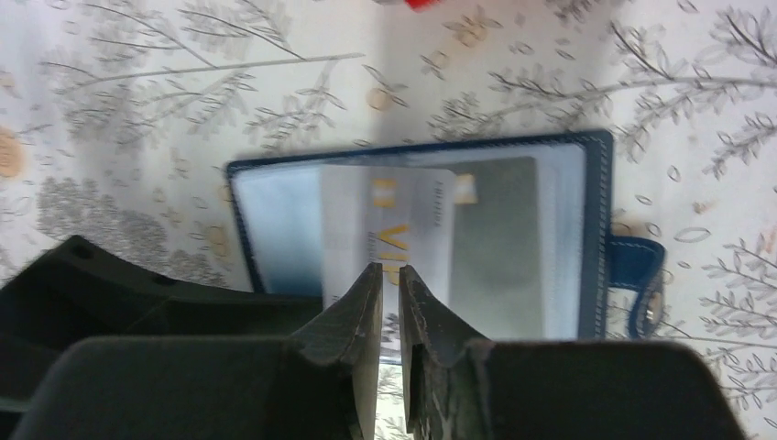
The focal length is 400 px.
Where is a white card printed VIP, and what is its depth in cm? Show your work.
Location: (387, 205)
Edge pixels: (323, 260), (450, 265)
Size in the image = √((450 − 323)² + (265 − 260)²) = 127 px
Actual size ≈ 5.4 cm
Distance from the camera = focal length × actual size / size in the image = 400 × 5.4 / 127 = 17.0 cm
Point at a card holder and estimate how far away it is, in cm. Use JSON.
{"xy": [592, 260], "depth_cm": 15.6}
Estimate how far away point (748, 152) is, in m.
0.133
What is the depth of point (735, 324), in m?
0.150
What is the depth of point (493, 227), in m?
0.159
